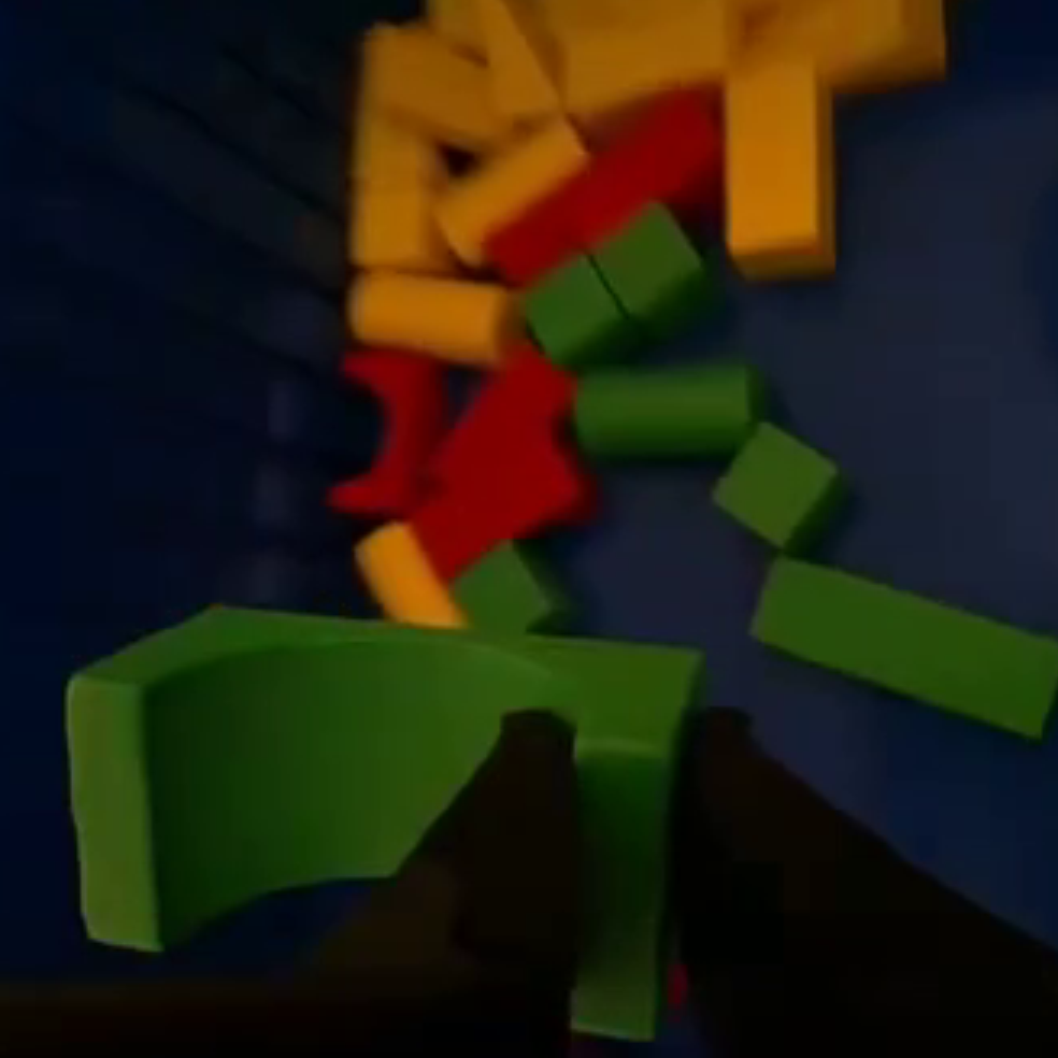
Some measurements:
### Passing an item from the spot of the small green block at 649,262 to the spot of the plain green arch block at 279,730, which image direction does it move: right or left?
left

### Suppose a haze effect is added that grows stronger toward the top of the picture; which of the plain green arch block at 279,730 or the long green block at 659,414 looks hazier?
the long green block

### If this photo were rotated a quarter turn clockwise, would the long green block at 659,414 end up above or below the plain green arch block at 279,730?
below

